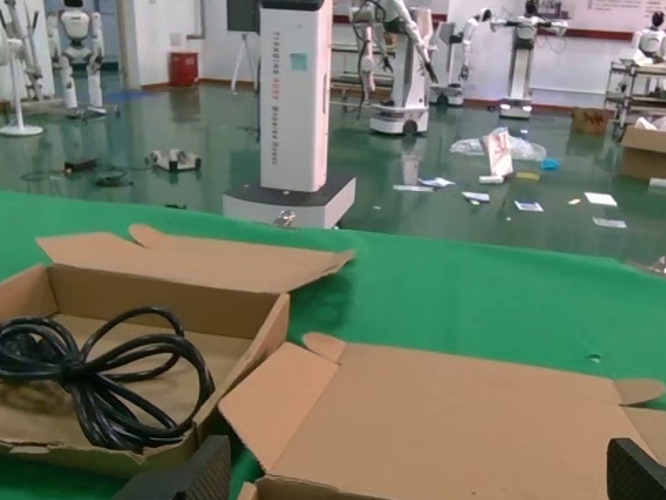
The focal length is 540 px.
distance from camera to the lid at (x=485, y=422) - 15.2 in.
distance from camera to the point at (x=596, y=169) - 178.1 in.
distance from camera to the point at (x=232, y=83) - 283.5 in.
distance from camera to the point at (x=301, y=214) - 98.5 in.
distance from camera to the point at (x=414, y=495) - 11.4 in.
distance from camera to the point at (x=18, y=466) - 14.8 in.
